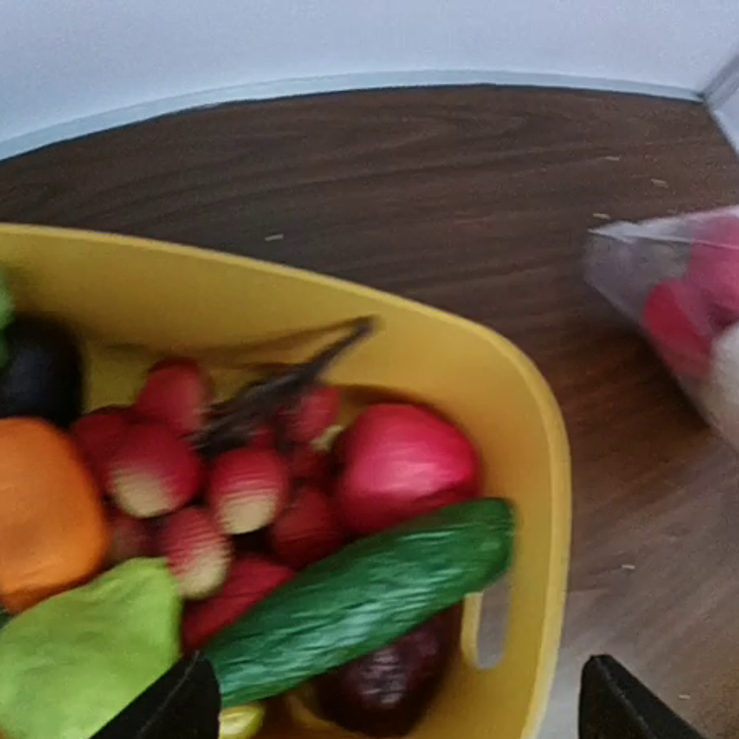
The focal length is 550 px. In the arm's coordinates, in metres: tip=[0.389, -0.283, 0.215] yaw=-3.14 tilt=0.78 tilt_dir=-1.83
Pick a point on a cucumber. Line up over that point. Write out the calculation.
Cucumber: pixel (355, 600)
Spot straight below the gripper: (327, 634)
Error right in the image ≈ 0.011 m
Error up in the image ≈ 0.013 m
Image right, in the arm's axes = (cos(yaw), sin(yaw)) = (cos(-3.14), sin(-3.14)) = (-1.000, -0.002)
Image up, in the arm's axes = (-sin(yaw), cos(yaw)) = (0.002, -1.000)
Move = error right * image right + error up * image up = 0.011 * (-1.000, -0.002) + 0.013 * (0.002, -1.000) = (-0.011, -0.013) m
Target = tip + move = (0.389, -0.283) + (-0.011, -0.013) = (0.378, -0.296) m
Length of the move = sqrt((-0.011)^2 + (-0.013)^2) = 0.017 m
Lined up before moving (within 0.02 m)? 0.017 < 0.02, so yes
